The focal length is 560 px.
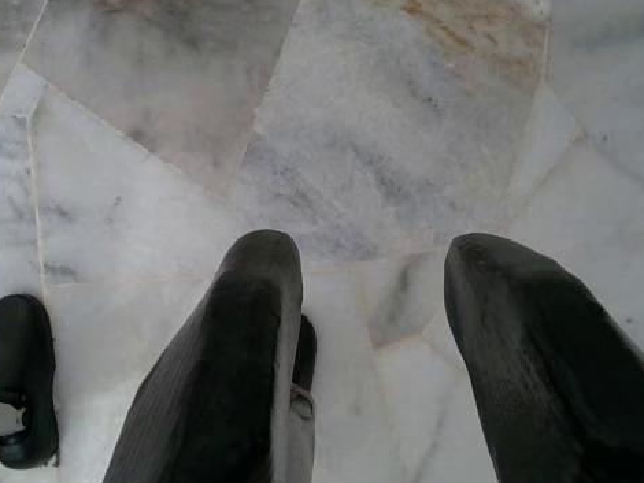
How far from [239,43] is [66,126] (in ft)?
0.810

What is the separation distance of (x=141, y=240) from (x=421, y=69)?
1.361ft

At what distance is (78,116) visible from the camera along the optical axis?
685 millimetres

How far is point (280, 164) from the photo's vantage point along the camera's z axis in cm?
68.8

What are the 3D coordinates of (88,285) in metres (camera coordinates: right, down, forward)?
(-0.288, 0.055, 0.669)

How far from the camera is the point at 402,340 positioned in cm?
67.4

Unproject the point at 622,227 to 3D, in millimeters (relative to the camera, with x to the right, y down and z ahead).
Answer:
(372, -17, 703)

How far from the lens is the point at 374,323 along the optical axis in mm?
675

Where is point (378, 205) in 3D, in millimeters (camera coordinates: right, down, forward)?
(70, -44, 687)

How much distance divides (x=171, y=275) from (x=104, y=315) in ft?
0.311

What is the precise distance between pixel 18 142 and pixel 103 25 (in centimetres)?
18.9

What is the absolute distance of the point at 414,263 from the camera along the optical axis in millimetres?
682

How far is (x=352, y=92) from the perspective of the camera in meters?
0.699

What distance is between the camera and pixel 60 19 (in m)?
0.695

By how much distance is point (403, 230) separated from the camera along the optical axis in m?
0.685

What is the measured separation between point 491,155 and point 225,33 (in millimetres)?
374

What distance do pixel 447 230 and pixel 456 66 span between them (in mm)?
213

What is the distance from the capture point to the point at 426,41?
709 mm
